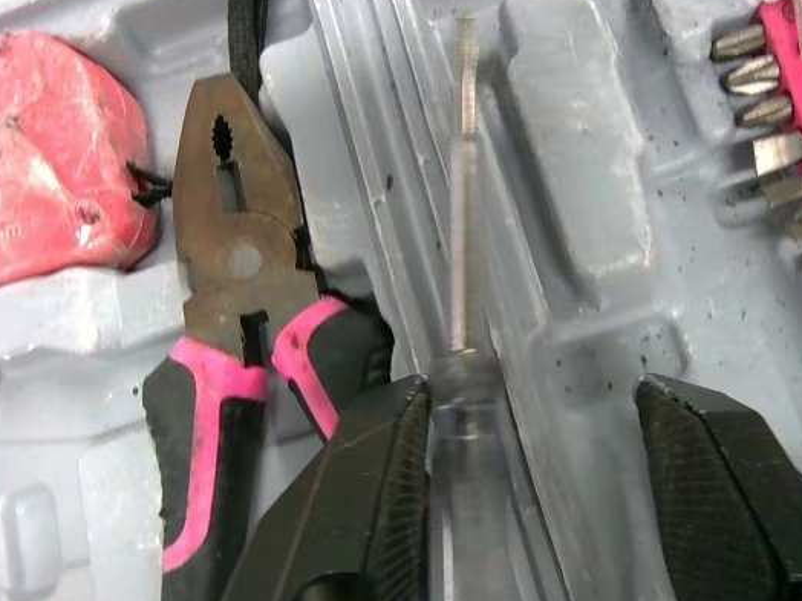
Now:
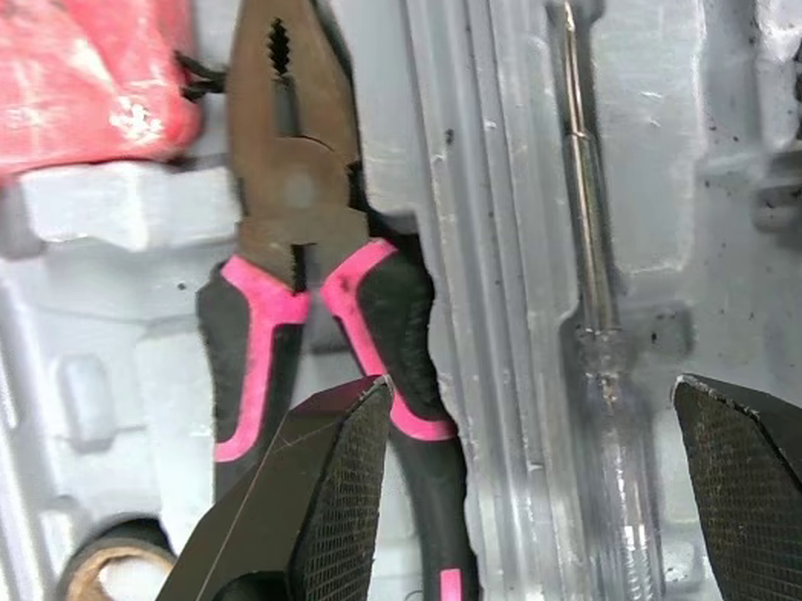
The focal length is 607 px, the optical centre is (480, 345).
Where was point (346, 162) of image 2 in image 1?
[291, 228]
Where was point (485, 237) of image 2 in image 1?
[437, 270]
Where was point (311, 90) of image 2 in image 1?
[253, 169]
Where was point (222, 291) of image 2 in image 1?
[167, 370]
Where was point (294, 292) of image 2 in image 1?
[244, 365]
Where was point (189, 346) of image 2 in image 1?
[137, 444]
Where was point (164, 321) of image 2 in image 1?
[116, 430]
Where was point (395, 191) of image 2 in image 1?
[341, 244]
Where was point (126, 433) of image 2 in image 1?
[71, 570]
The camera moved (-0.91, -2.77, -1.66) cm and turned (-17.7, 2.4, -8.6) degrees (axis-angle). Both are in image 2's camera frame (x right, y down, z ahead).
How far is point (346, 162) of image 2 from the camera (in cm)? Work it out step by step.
In image 1: (291, 228)
Lens distortion: small
Without the rotation = (291, 228) rotated by (17.7, -2.4, 8.6) degrees = (274, -24)
Disparity in y = -24 − 162 = -186 px
Pixels from centre = -24 − 345 = -369 px
Depth = (focal length × move down − pixels from centre × move ahead) ÷ disparity = (607 × (-2.77) − (-369) × (-1.66)) ÷ (-186) = (-1681.39 − 612.54) ÷ (-186) = -2293.93 ÷ (-186) = 12.3 cm
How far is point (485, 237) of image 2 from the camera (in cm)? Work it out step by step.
In image 1: (437, 270)
Lens distortion: small
Without the rotation = (437, 270) rotated by (17.7, -2.4, 8.6) degrees = (434, 57)
Disparity in y = 57 − 237 = -180 px
Pixels from centre = 57 − 345 = -288 px
Depth = (focal length × move down − pixels from centre × move ahead) ÷ disparity = (607 × (-2.77) − (-288) × (-1.66)) ÷ (-180) = (-1681.39 − 478.08) ÷ (-180) = -2159.47 ÷ (-180) = 12.0 cm
